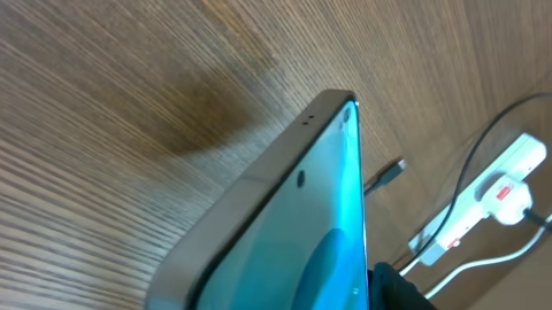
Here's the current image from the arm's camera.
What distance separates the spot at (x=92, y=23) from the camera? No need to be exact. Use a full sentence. In this image, the depth of the spot at (x=92, y=23) is roughly 188 millimetres.
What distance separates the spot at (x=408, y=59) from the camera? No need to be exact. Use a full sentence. In this image, the depth of the spot at (x=408, y=59) is roughly 289 millimetres.
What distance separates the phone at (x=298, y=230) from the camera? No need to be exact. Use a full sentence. In this image, the depth of the phone at (x=298, y=230) is roughly 94 millimetres.
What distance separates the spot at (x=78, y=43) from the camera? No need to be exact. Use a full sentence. In this image, the depth of the spot at (x=78, y=43) is roughly 190 millimetres.
